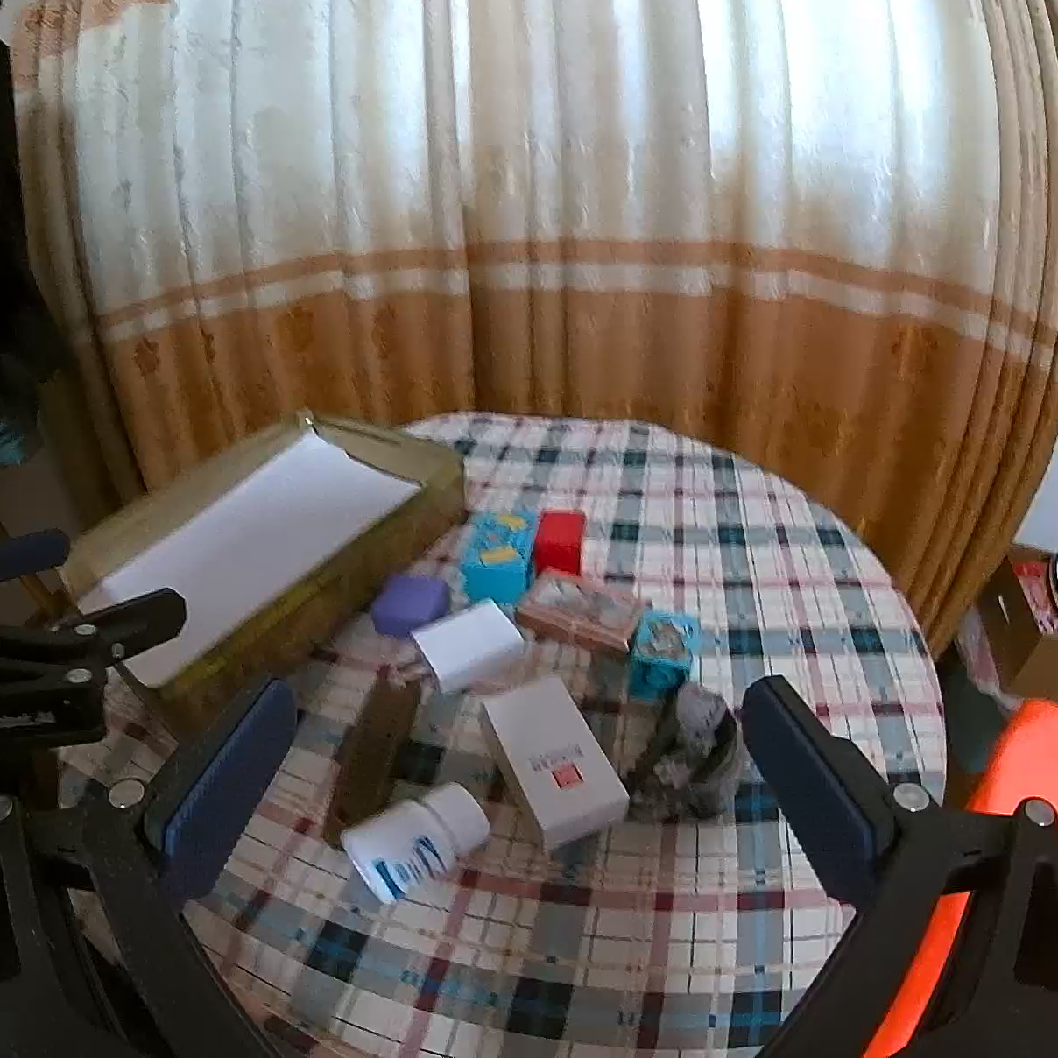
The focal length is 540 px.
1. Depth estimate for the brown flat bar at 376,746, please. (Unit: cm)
24.0 cm
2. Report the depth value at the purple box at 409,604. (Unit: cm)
32.1 cm
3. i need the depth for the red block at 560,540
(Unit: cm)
34.7 cm
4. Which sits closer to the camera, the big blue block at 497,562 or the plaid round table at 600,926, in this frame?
The plaid round table
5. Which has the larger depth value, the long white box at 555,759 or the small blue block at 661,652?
The small blue block
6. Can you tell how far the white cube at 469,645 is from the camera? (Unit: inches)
11.3 in
